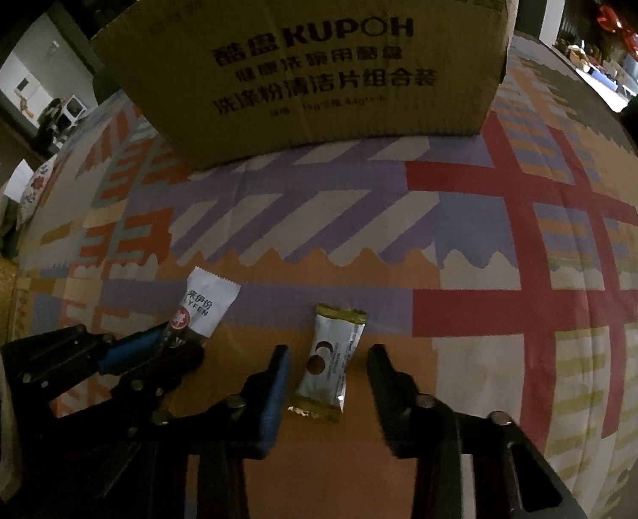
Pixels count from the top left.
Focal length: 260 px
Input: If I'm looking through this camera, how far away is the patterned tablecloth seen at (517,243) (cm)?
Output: 12.6
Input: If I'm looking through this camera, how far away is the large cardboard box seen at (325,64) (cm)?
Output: 11.5
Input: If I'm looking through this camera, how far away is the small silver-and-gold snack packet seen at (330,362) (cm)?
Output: 11.7
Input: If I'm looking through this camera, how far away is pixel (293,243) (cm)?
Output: 15.5
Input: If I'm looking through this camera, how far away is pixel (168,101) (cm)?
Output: 12.3
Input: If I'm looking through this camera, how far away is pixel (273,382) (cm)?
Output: 8.7
